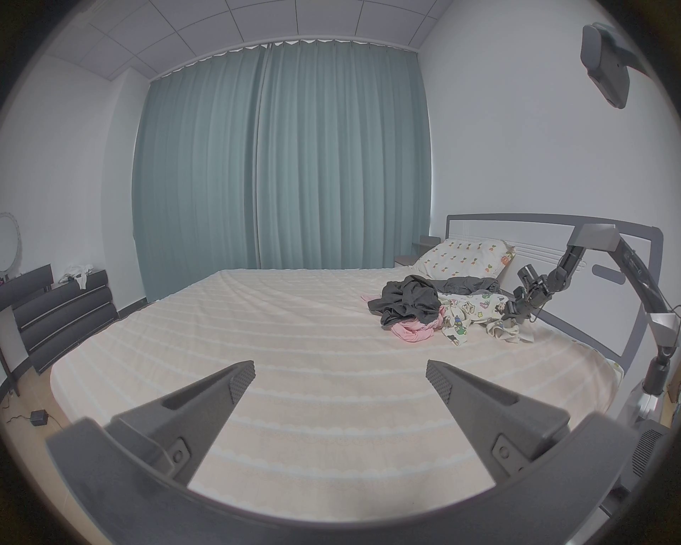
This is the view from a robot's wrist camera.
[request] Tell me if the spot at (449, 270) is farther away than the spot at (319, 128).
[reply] No.
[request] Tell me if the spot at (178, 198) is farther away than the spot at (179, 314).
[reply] Yes.
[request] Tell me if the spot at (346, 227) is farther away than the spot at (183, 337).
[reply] Yes.
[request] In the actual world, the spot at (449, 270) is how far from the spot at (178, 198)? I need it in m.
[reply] 2.42
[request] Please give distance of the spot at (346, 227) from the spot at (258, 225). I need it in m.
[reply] 0.80
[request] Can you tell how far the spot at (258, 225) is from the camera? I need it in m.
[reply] 1.54
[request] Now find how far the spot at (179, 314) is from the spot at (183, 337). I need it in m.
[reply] 0.25
